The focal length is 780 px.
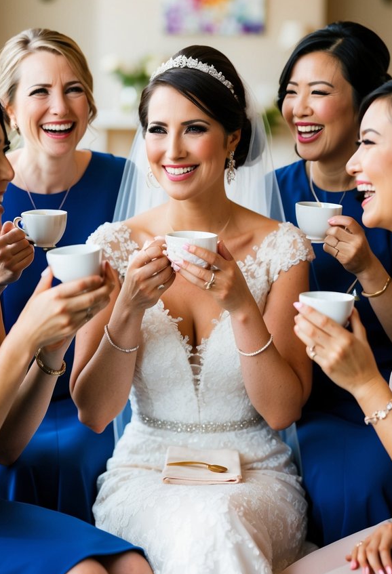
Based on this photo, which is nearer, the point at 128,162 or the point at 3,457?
the point at 3,457

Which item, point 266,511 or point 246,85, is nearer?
point 266,511

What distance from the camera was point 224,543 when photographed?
1.90m

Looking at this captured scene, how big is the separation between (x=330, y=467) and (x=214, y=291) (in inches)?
28.9

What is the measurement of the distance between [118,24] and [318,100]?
552 cm

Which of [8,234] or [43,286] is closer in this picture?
[43,286]

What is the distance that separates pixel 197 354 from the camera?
248cm

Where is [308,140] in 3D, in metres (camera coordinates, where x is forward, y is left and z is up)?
(2.98, -0.43, 0.56)

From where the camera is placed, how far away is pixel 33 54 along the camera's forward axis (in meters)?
3.05

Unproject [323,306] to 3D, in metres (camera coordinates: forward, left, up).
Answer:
(1.73, -0.28, -0.04)

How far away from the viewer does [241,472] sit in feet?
7.50

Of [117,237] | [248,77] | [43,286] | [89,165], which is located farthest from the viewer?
[248,77]

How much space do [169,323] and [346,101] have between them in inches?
44.6

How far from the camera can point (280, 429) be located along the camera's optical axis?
7.83 feet

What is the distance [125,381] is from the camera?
2.28 metres

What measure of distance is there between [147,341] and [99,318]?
7.3 inches

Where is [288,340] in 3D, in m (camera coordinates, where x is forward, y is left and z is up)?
(2.42, -0.28, -0.16)

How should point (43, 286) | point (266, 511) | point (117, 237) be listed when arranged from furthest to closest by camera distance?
point (117, 237) > point (266, 511) > point (43, 286)

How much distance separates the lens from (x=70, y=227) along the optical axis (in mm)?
3119

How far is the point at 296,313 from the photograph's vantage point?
245 cm

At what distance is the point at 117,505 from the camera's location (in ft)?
7.19

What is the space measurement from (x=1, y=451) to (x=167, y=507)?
1.58 ft

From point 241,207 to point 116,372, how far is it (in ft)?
2.63
